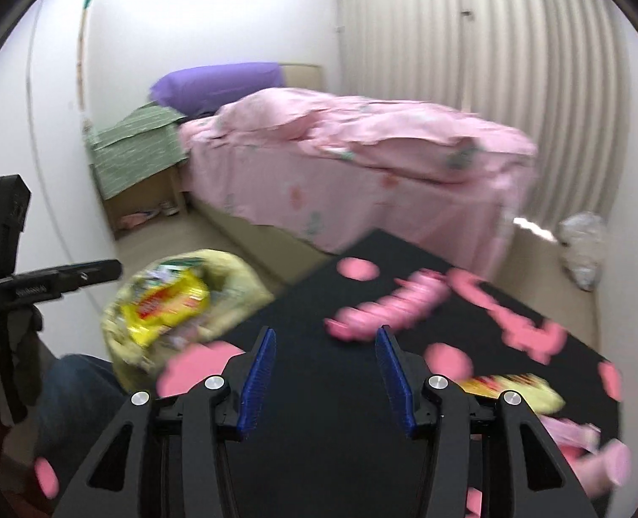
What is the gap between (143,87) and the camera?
1291mm

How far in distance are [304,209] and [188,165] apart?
46.83 inches

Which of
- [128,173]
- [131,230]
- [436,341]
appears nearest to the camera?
[436,341]

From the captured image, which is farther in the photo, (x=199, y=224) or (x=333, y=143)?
(x=199, y=224)

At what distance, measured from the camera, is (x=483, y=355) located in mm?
232

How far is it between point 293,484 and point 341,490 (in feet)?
0.116

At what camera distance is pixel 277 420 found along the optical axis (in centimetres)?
17.9

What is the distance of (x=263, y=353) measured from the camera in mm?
101

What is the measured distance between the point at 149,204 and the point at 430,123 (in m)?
2.029

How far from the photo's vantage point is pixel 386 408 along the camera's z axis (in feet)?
0.627

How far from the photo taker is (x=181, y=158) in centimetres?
137.9

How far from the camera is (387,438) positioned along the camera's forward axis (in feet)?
0.553

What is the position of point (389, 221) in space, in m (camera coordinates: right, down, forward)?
(0.142, -0.076, 0.512)

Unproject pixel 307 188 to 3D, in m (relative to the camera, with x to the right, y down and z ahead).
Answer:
(-0.031, -0.185, 0.672)

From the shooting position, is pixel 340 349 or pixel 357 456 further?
pixel 340 349

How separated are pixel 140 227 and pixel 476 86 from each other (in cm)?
281.8

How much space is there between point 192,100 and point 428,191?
1866 millimetres

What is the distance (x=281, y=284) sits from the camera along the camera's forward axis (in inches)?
41.86

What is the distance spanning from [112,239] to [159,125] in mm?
824

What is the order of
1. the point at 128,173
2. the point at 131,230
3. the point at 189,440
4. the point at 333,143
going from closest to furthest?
the point at 189,440 → the point at 333,143 → the point at 128,173 → the point at 131,230

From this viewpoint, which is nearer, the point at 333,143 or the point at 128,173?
the point at 333,143

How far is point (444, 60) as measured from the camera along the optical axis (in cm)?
151.8

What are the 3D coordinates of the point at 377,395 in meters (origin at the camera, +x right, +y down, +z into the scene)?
(0.051, 0.119, 0.201)
